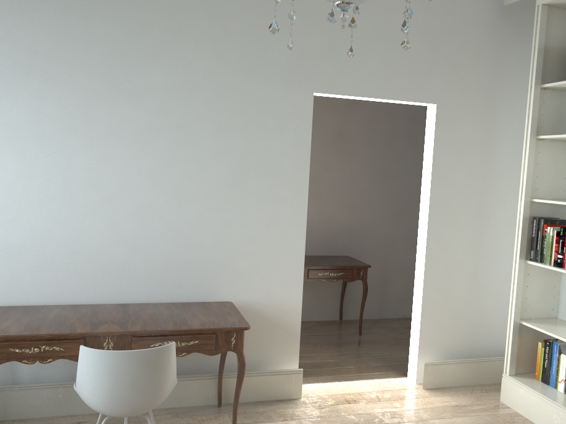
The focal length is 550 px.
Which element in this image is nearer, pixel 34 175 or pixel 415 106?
pixel 34 175

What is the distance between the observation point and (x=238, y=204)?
346cm

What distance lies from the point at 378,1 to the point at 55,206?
2405 mm

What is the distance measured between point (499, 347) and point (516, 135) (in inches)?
62.6

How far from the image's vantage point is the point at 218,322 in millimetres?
2954

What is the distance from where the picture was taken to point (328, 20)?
1.34 m

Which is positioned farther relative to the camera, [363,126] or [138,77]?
[363,126]

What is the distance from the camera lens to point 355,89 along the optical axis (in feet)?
11.8

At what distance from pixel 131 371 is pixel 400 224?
3810 millimetres

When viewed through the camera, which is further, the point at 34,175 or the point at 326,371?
the point at 326,371

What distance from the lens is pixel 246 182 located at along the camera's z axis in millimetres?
3462

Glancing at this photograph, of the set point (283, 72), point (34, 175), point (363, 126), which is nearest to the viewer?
point (34, 175)

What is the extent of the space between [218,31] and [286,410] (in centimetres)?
237

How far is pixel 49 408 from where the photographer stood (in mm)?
3172

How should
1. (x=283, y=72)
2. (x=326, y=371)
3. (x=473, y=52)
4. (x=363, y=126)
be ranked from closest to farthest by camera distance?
1. (x=283, y=72)
2. (x=473, y=52)
3. (x=326, y=371)
4. (x=363, y=126)

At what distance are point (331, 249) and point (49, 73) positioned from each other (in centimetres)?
317

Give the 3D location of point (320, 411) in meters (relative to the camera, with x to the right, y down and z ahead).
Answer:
(0.24, 1.25, 3.43)

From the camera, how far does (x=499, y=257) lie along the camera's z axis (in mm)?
4049

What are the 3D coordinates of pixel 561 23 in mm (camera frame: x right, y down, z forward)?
(1809, -1222, 3536)

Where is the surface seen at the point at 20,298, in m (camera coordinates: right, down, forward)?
(-1.51, 0.50, 3.16)

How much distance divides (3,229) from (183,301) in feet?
3.64

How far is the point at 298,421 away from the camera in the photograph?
328 cm

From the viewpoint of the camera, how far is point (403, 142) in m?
5.53
